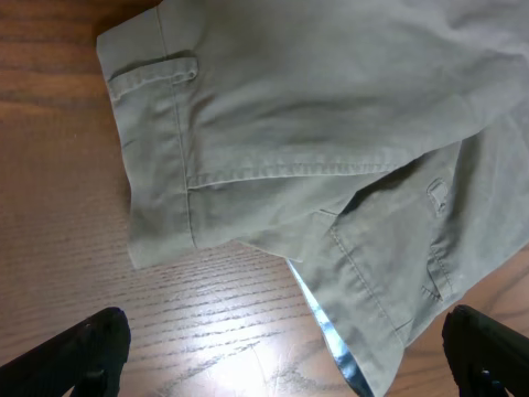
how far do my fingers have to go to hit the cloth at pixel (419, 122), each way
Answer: right by 9.6cm; up by 0.7cm; forward by 18.8cm
